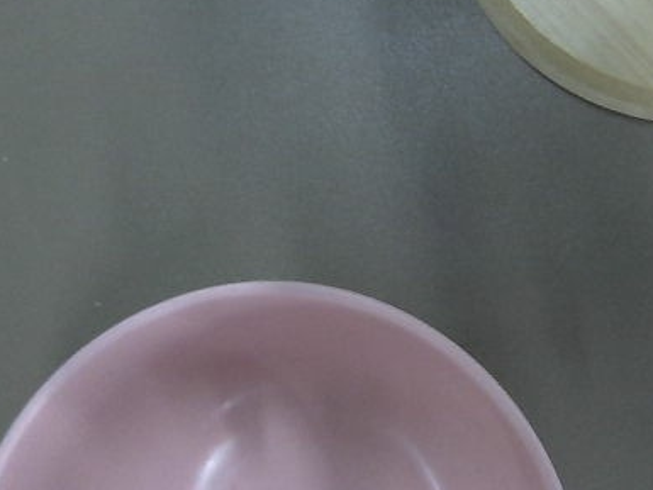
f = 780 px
### Which one is more distant from the lens: the spot at 647,468 or the spot at 80,19?
the spot at 80,19

### Distance between the spot at 433,231 and the spot at 606,102 please
64 millimeters

### distance camera the spot at 606,102
226 millimeters

### How far off is the spot at 647,468 from the spot at 621,372?
27 millimeters

